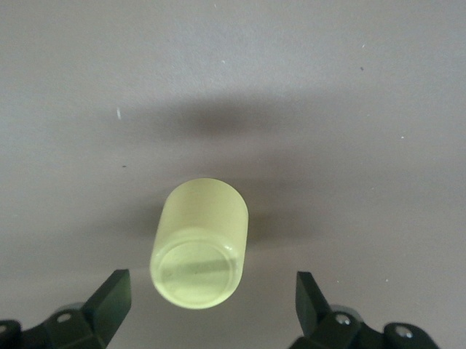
1. Would a 7 centimetres slot accommodate the yellow cup widthwise? Answer yes or no.
Yes.
2. Looking at this picture, how long is the yellow cup?
~10.1 centimetres.
